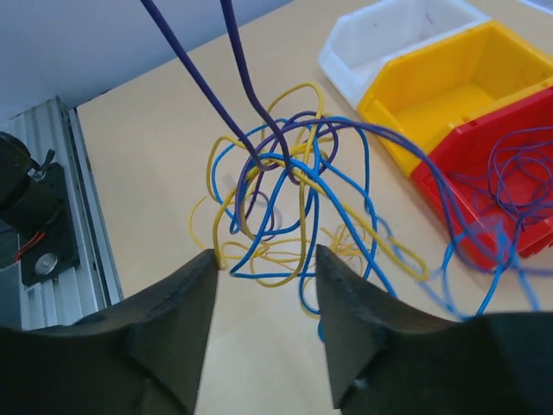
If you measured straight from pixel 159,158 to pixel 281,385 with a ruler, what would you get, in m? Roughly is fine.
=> ~0.35 m
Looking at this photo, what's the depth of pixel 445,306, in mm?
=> ~314 mm
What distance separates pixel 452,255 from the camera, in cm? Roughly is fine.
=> ~34 cm
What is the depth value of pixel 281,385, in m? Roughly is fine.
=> ~0.31 m
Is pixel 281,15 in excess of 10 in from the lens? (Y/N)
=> Y
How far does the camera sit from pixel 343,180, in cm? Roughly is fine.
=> ~41 cm
